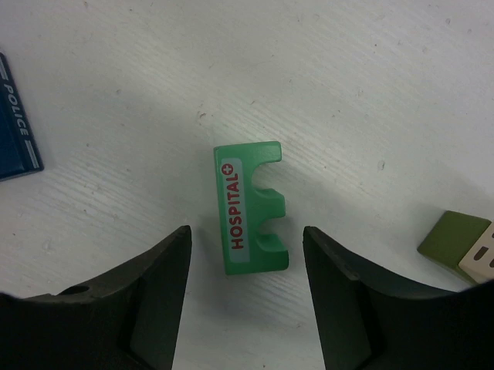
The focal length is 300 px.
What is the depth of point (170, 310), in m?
0.105
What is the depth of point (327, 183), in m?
0.160
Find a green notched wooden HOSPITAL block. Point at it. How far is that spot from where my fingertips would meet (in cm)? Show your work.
Where the fingertips would meet: pixel (250, 226), depth ≈ 14.9 cm
Green notched wooden HOSPITAL block: pixel (248, 207), depth ≈ 13.3 cm
Forward = object depth - fingertip depth = 13.3 - 14.9 = -1.6 cm
Right of the fingertips ≈ -0.1 cm
Down from the fingertips ≈ -1.0 cm
Distance = √(forward² + right² + down²) = √((-1.6)² + (-0.1)² + (-1.0)²) = 1.9 cm
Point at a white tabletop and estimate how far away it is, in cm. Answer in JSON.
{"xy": [371, 78], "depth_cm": 15.6}
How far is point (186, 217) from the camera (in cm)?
15.7
